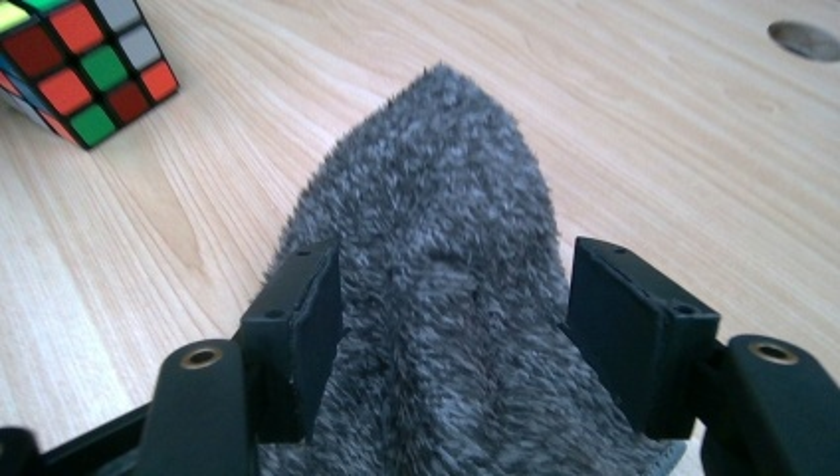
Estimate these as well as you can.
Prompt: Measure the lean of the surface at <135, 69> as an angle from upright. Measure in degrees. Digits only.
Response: 1

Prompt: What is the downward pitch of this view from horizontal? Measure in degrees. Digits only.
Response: 56

